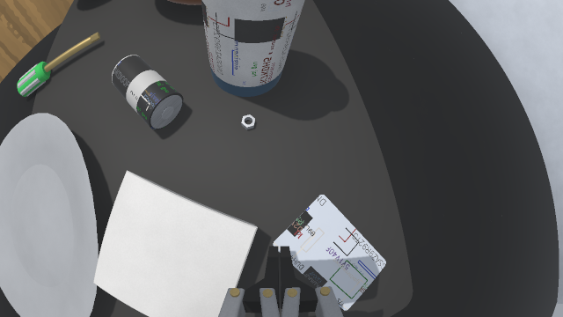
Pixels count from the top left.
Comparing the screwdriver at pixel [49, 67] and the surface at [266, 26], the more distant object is the screwdriver at pixel [49, 67].
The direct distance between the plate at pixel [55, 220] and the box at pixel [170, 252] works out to 134 mm.
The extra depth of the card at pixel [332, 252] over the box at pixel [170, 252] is 52 mm.
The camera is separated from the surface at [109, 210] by 131 mm.
